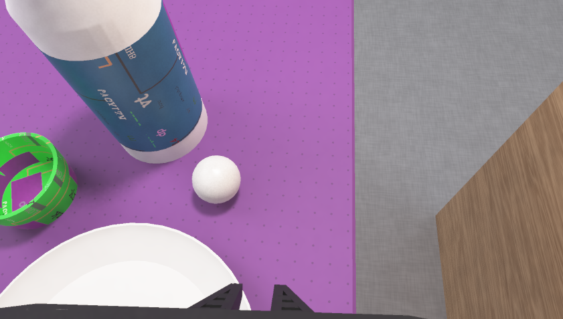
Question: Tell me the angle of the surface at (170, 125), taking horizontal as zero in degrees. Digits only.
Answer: 90

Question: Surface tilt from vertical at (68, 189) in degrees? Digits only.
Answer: 9

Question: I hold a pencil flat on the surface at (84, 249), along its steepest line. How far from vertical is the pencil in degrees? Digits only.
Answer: 61

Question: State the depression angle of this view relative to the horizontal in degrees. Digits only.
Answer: 62

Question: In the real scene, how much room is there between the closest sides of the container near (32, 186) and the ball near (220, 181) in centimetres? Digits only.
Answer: 7.2

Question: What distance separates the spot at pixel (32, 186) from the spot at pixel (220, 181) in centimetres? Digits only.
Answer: 12.3

